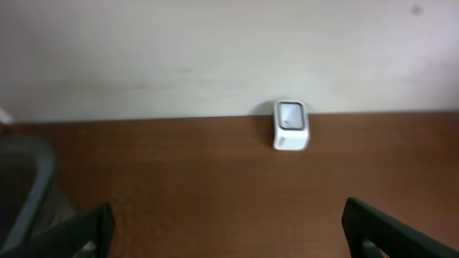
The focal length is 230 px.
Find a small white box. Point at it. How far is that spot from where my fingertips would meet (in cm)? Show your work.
Where the fingertips would meet: at (228, 211), depth ≈ 9.5 cm
Small white box: at (292, 135), depth ≈ 62.2 cm
Ahead = object depth - fingertip depth = 62.2 - 9.5 = 52.7 cm
Right of the fingertips ≈ 16.6 cm
Down from the fingertips ≈ -1.7 cm
Distance = √(ahead² + right² + down²) = √(52.7² + 16.6² + (-1.7)²) = 55.3 cm
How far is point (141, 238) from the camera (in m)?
0.494
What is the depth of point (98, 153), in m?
0.621
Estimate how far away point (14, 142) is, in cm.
29.5
